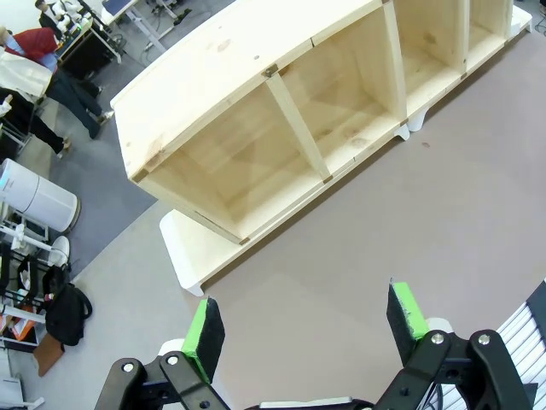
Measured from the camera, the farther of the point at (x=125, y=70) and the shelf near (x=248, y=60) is the point at (x=125, y=70).
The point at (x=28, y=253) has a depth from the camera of 215.4 cm.
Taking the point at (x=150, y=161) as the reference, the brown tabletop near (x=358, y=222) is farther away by 22.5 cm.
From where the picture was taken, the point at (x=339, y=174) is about 55.5 cm away.
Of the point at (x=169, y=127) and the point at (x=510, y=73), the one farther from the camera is the point at (x=510, y=73).
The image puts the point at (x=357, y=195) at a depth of 58.3 cm.
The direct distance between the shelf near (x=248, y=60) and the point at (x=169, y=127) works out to 12.2 cm.
